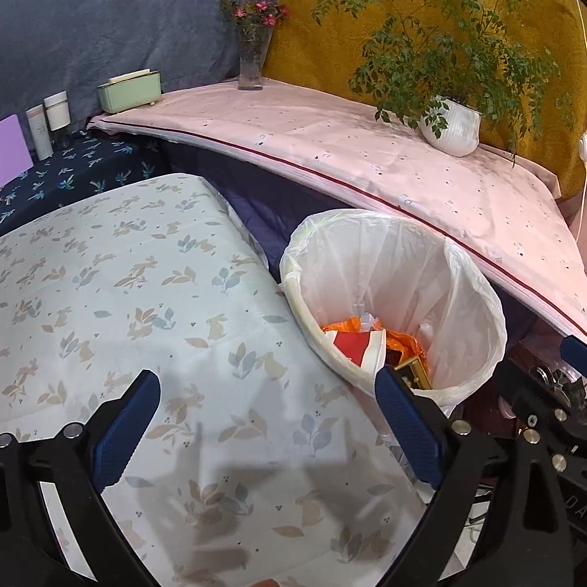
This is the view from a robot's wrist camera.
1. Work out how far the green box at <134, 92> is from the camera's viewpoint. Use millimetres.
642 mm
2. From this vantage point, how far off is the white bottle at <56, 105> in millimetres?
570 mm
